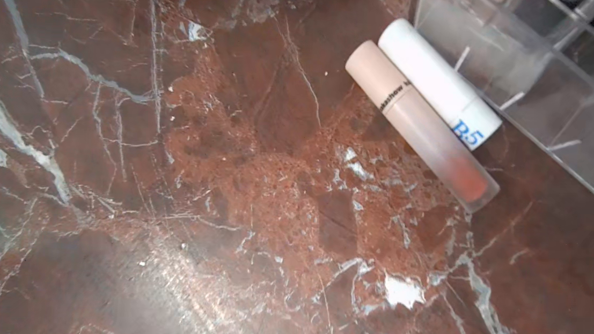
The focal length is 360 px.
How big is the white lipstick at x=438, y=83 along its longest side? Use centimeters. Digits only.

6.8

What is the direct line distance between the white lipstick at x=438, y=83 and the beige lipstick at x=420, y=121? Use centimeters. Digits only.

1.9

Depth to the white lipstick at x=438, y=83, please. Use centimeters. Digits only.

17.0

